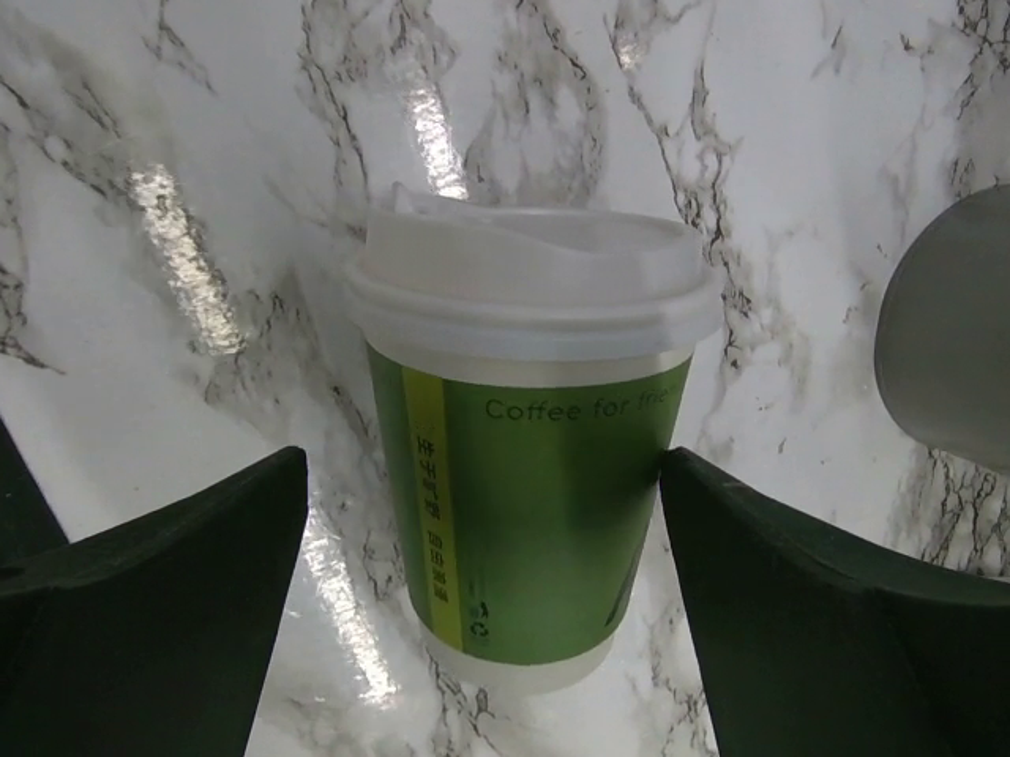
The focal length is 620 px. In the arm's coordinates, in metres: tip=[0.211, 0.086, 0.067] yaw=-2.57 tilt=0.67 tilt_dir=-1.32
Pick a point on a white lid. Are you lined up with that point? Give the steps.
White lid: pixel (453, 276)
Going straight down, the gripper lands at: (482, 463)
Offset right in the image: about -0.009 m
Offset up in the image: about 0.046 m
Image right, in the arm's axes = (cos(yaw), sin(yaw)) = (cos(-2.57), sin(-2.57)) = (-0.841, -0.541)
Image up, in the arm's axes = (-sin(yaw), cos(yaw)) = (0.541, -0.841)
Move = offset right * image right + offset up * image up = -0.009 * (-0.841, -0.541) + 0.046 * (0.541, -0.841) = (0.032, -0.034) m
New position = tip + move = (0.211, 0.086) + (0.032, -0.034) = (0.243, 0.052) m
Length of the move = sqrt(0.032^2 + (-0.034)^2) = 0.047 m
Lined up (within 0.02 m)? 0.047 >= 0.02, so no
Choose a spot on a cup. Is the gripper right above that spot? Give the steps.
Cup: pixel (531, 331)
Going straight down, the gripper lands at: (482, 463)
Offset right in the image: about 0.003 m
Offset up in the image: about 0.036 m
Image right, in the arm's axes = (cos(yaw), sin(yaw)) = (cos(-2.57), sin(-2.57)) = (-0.841, -0.541)
Image up, in the arm's axes = (-sin(yaw), cos(yaw)) = (0.541, -0.841)
Move = offset right * image right + offset up * image up = 0.003 * (-0.841, -0.541) + 0.036 * (0.541, -0.841) = (0.017, -0.032) m
New position = tip + move = (0.211, 0.086) + (0.017, -0.032) = (0.228, 0.054) m
Length of the move = sqrt(0.017^2 + (-0.032)^2) = 0.036 m
Lined up (within 0.02 m)? 0.036 >= 0.02, so no
